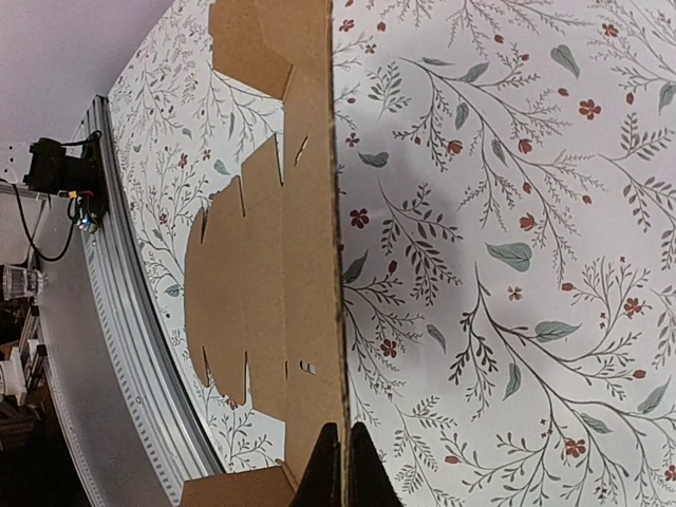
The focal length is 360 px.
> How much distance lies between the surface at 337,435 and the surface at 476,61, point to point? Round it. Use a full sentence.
The 3D distance between the surface at 337,435 and the surface at 476,61 comes to 28 cm.
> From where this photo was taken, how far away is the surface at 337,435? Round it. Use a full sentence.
The estimated depth of the surface at 337,435 from the camera is 8 cm.
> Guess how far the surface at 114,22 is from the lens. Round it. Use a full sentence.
The surface at 114,22 sits 50 cm from the camera.
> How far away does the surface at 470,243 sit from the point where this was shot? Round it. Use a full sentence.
The z-distance from the camera to the surface at 470,243 is 24 cm.
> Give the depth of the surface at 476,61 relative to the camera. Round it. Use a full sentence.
The range from the camera to the surface at 476,61 is 25 cm.
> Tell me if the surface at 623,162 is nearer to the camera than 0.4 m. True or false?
True.
